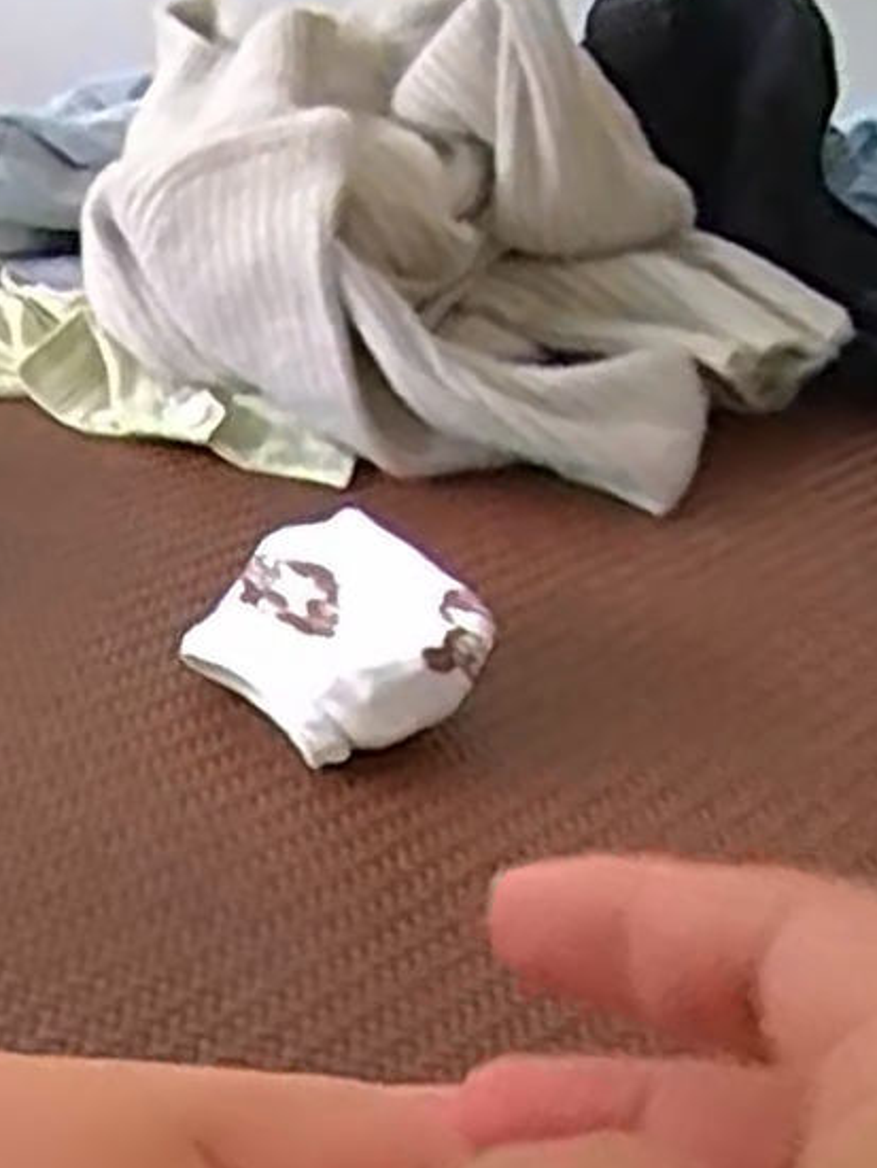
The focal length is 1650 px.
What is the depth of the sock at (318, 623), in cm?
53.5
